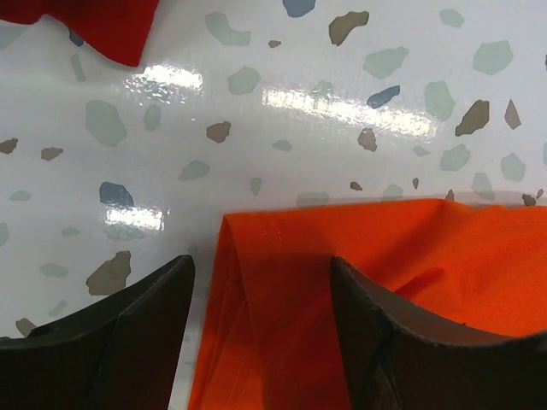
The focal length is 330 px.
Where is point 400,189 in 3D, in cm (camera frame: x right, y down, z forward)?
(5.7, -0.9, 15.7)

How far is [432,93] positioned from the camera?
15.0 centimetres

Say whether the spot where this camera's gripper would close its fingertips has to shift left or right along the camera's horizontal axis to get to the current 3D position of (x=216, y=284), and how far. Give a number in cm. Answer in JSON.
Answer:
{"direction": "left", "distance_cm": 2.1}

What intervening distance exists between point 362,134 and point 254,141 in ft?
0.16

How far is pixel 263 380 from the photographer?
159 millimetres

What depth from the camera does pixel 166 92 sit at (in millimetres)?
137

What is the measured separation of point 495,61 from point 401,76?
45 mm

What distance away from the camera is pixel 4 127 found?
13.3 cm

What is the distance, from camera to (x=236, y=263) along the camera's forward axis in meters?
0.15

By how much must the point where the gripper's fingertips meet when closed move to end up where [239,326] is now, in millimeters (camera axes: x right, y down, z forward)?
(-10, 31, 7)

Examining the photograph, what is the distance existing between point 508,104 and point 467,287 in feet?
0.29

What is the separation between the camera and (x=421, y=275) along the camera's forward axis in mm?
157

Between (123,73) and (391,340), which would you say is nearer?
(391,340)

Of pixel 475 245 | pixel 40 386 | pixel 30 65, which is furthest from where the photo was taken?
pixel 475 245

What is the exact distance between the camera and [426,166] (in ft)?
0.51

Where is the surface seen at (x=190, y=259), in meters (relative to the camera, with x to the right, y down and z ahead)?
(-0.038, 0.022, 0.140)

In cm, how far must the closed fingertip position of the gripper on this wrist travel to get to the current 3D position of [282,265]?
1.0

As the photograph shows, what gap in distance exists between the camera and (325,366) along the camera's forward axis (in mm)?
161

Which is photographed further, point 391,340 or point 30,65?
point 30,65

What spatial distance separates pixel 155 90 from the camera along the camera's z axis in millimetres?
136

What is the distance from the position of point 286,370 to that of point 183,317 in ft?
0.20

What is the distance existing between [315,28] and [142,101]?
0.08 m

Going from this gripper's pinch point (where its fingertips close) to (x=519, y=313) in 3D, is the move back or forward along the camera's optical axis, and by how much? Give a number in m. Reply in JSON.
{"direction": "forward", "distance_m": 0.023}

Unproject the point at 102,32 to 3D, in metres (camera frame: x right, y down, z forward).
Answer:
(-0.063, -0.063, 0.118)

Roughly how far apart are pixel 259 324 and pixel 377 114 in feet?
0.36

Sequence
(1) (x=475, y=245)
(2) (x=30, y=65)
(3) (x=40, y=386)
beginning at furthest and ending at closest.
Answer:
(1) (x=475, y=245) > (2) (x=30, y=65) > (3) (x=40, y=386)
